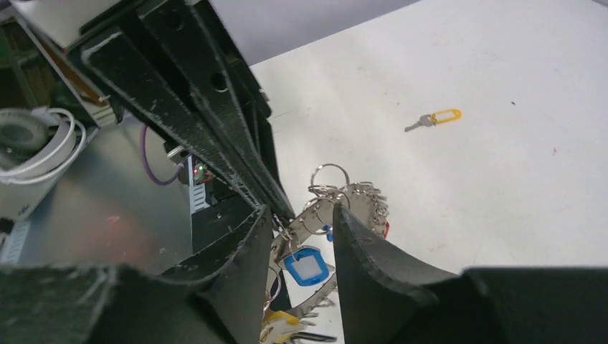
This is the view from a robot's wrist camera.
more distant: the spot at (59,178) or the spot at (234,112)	the spot at (59,178)
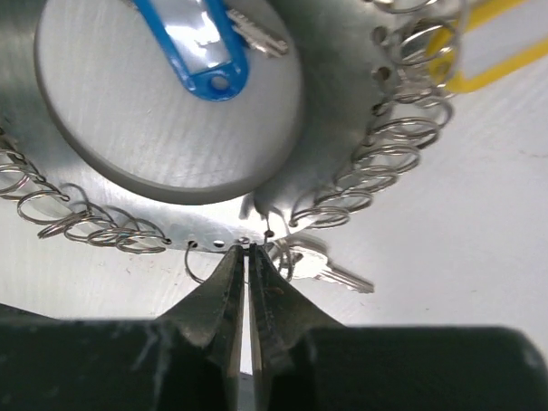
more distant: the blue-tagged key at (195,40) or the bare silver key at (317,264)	the bare silver key
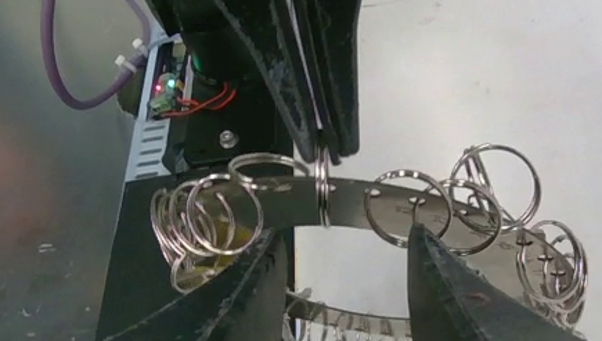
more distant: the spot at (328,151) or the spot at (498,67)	the spot at (498,67)
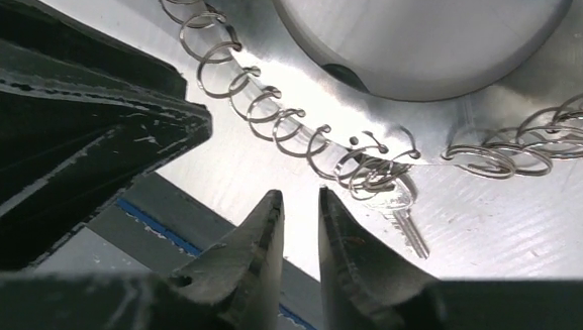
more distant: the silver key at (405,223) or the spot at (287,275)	the spot at (287,275)
